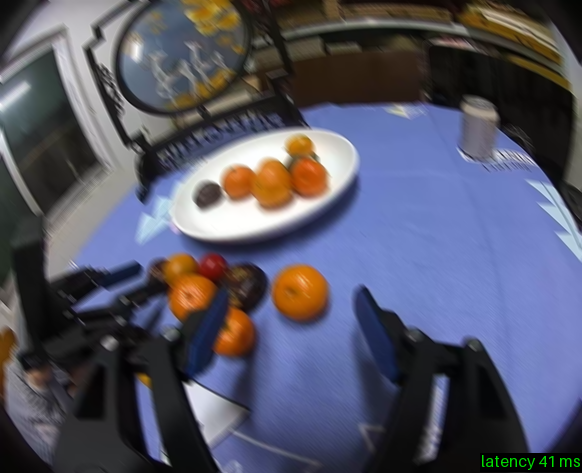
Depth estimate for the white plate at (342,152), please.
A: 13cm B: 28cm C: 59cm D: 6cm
B: 28cm
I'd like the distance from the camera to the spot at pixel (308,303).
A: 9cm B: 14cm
B: 14cm
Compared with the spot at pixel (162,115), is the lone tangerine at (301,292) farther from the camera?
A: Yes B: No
B: No
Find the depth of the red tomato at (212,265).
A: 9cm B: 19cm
B: 19cm
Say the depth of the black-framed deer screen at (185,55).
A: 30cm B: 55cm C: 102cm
A: 30cm
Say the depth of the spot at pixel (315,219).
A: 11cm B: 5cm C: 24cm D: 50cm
C: 24cm
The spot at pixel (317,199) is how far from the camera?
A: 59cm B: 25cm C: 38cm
B: 25cm
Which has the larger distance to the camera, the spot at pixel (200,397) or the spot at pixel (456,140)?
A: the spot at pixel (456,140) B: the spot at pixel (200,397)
A: the spot at pixel (456,140)
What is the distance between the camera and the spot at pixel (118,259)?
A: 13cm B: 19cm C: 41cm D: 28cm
D: 28cm
